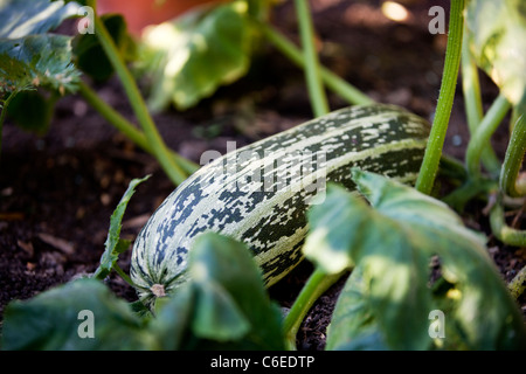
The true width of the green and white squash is 0.095m.
